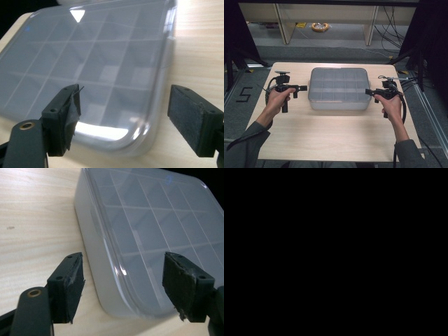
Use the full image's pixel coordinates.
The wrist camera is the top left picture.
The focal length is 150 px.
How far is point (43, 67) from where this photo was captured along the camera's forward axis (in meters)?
0.259

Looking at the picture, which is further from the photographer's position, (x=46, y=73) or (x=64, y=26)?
(x=64, y=26)

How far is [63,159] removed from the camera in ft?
0.771

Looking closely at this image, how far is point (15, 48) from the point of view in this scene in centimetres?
31.0

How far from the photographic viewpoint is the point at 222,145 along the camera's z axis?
0.218 feet

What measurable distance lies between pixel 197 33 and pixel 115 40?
155 millimetres

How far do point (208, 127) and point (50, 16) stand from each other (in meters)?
0.363

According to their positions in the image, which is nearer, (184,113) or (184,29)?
(184,113)

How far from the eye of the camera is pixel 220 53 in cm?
24.0

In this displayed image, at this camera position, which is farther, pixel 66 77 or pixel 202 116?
pixel 66 77

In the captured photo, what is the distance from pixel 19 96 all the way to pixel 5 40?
372 mm

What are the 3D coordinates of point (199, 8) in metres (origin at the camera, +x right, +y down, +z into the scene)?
(0.171, -0.148, 0.299)

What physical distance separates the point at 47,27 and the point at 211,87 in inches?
12.61

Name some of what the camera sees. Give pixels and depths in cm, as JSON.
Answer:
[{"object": "box", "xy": [84, 66], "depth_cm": 23.3}]

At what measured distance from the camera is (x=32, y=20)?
350 mm

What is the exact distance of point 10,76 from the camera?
0.270 m

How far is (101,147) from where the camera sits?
0.524 ft

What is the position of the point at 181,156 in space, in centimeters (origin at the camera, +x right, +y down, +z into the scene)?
(8.6, 9.0, 18.9)
